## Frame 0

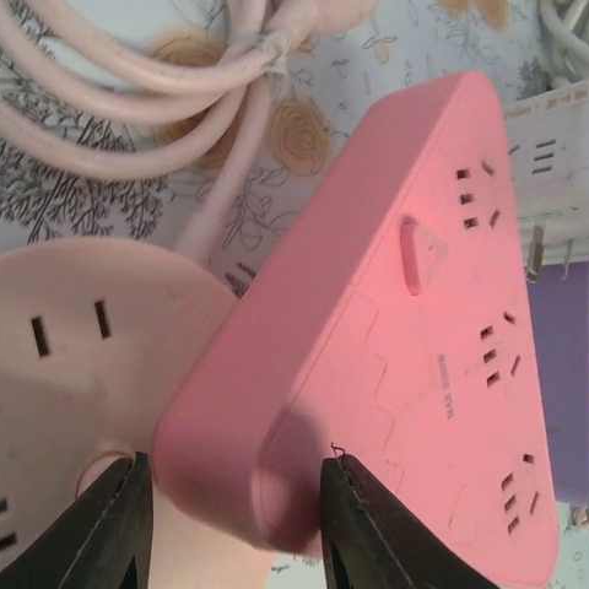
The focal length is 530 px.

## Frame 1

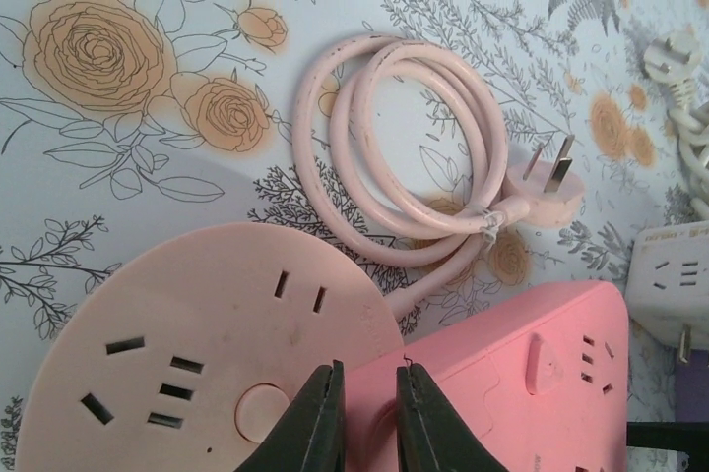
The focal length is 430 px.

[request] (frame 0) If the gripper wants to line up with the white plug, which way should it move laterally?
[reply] Right.
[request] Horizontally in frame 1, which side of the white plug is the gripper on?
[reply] Left.
